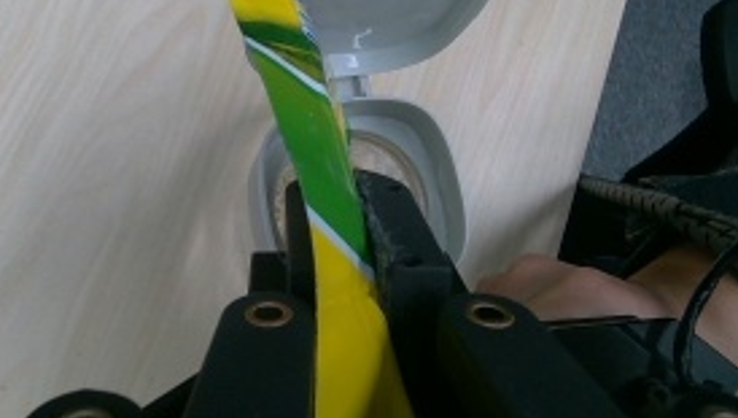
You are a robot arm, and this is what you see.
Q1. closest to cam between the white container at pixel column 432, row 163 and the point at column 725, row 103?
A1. The white container at pixel column 432, row 163 is the nearer one.

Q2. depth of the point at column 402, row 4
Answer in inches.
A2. Roughly 7.5 in from the viewpoint.

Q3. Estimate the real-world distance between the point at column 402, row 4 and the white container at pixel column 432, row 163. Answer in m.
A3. Just about 0.068 m.

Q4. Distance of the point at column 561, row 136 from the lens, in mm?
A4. 359 mm or so.

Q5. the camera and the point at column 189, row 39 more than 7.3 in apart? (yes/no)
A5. Yes.

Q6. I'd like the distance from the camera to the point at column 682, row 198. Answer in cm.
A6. 24.9 cm from the camera.

